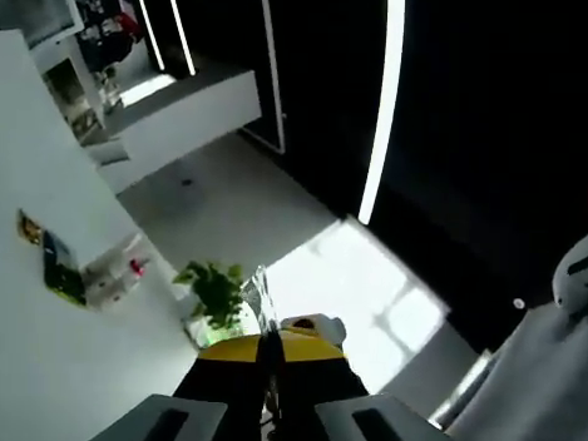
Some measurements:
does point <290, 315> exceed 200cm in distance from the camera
yes

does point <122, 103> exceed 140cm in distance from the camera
yes

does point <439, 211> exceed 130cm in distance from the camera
yes

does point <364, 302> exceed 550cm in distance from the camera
no

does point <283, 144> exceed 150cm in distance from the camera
yes

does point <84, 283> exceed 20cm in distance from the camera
yes

